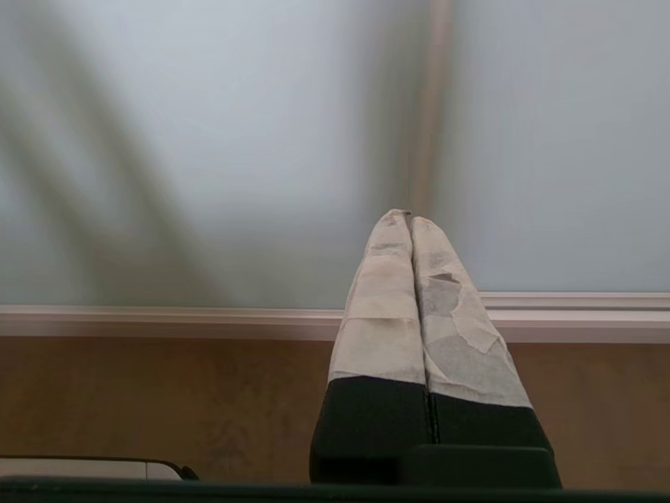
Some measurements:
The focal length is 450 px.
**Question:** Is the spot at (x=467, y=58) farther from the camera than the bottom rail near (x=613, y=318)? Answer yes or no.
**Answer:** No

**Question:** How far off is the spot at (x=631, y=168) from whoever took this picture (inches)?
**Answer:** About 20.1in

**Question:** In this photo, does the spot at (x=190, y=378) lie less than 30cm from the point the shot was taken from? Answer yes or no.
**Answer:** No

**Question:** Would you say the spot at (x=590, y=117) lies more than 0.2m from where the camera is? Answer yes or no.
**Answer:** Yes

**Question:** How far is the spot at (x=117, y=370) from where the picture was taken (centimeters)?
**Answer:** About 83.0cm

